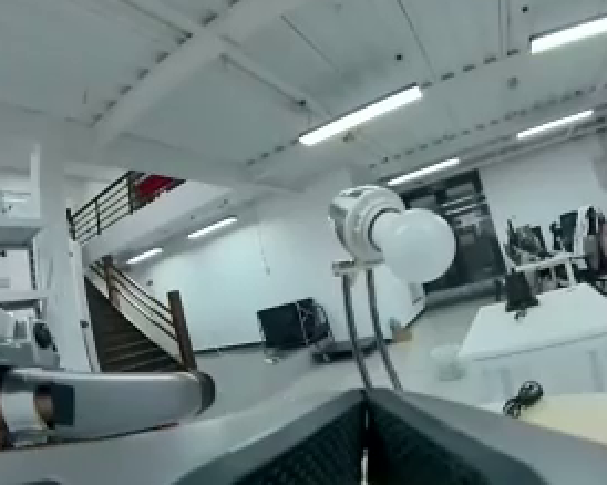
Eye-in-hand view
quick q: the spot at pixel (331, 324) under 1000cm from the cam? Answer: yes
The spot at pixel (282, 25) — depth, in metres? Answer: 2.074
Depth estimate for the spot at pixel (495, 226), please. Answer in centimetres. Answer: 453.3
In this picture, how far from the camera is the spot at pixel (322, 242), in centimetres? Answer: 495.7
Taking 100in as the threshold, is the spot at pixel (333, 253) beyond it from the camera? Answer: yes
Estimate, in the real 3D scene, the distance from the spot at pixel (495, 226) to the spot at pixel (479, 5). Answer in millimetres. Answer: 3441
